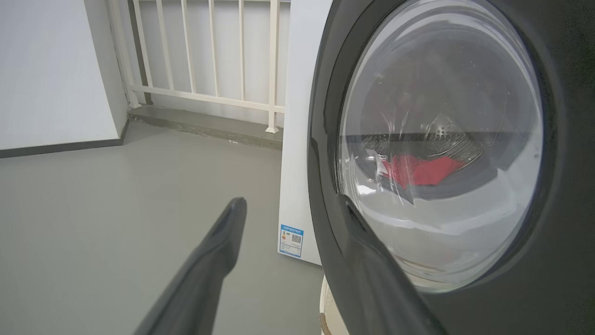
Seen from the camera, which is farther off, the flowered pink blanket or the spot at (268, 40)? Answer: not in frame
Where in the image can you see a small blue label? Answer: (290, 239)
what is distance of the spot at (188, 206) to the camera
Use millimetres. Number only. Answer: 799
